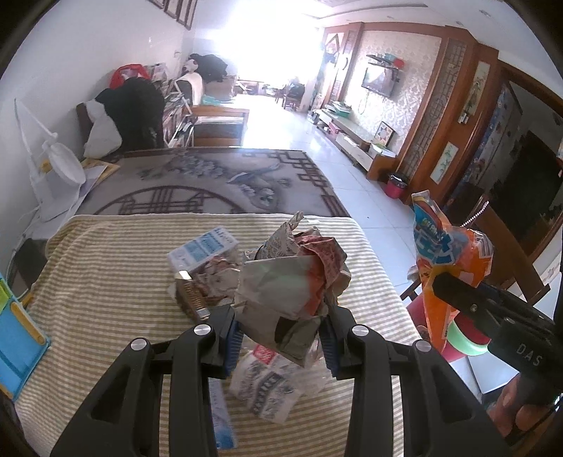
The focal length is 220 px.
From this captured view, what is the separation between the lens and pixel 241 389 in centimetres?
21.2

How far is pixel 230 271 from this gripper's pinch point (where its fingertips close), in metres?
0.174

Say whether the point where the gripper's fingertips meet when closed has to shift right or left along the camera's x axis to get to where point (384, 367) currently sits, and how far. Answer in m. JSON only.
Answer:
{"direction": "right", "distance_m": 0.034}

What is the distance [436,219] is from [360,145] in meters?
2.851

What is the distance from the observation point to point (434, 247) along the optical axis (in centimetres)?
12.4

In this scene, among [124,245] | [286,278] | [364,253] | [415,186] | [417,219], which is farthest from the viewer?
[415,186]

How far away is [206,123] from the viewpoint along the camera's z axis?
1722 millimetres

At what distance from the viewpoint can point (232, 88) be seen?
2673 mm

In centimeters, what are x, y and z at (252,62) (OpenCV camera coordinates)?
(-67.4, -406.3, 379.5)

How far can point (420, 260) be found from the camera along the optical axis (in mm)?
141

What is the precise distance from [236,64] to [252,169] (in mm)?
3466

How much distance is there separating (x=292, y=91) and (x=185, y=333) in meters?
5.243

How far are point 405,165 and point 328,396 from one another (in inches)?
106.63

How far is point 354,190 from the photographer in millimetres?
2206

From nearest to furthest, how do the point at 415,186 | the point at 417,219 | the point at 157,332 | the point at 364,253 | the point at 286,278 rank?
the point at 286,278 < the point at 417,219 < the point at 157,332 < the point at 364,253 < the point at 415,186

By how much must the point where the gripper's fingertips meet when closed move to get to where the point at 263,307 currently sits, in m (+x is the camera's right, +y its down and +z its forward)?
(-0.007, -0.009, -0.054)

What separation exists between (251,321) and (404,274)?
1.724m

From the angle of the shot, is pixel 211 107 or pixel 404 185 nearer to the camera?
pixel 211 107

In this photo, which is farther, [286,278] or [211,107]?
[211,107]

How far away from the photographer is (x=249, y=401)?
0.670 ft

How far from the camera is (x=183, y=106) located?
4.530 ft

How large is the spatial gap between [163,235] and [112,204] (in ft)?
0.632

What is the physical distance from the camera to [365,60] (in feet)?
8.263

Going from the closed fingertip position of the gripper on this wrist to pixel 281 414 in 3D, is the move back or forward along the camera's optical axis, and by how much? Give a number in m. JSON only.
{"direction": "forward", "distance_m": 0.052}

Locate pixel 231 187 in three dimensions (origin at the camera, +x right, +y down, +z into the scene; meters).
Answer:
(-0.124, -0.124, 0.518)

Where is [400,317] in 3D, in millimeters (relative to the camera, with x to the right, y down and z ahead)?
(223, 150, 342)

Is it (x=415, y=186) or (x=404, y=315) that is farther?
(x=415, y=186)
